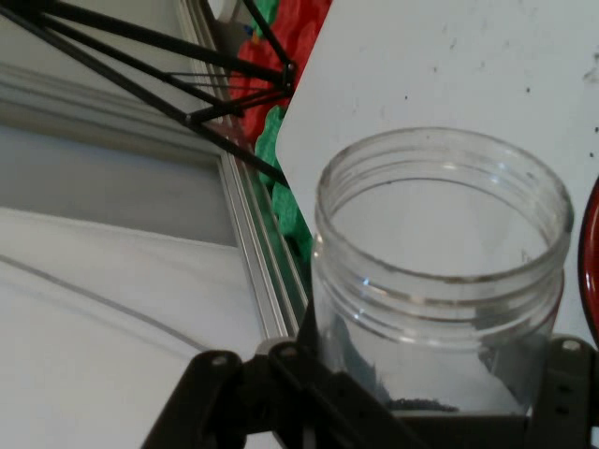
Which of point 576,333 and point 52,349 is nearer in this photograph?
point 576,333

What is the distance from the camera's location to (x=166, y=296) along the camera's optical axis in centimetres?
77.1

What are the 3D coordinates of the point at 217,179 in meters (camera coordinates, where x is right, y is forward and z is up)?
(-0.156, 1.084, 0.090)

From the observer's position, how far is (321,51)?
708 mm

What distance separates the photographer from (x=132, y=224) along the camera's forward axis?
87.2 centimetres

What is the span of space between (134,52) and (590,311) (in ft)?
4.45

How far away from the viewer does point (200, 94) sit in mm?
1017

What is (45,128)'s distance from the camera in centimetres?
97.1

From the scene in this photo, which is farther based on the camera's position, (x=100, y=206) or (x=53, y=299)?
(x=100, y=206)

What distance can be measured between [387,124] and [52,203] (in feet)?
1.76

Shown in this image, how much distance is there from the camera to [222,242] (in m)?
0.92

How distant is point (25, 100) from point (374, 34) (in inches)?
25.31

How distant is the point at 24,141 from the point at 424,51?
70.2 centimetres

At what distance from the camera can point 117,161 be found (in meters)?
1.00

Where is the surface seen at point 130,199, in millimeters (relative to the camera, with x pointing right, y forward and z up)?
(-274, 922, 42)

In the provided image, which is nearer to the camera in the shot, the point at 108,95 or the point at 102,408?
the point at 102,408

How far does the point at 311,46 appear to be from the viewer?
2.882 feet

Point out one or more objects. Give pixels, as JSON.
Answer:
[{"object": "clear open jar", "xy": [440, 282]}]
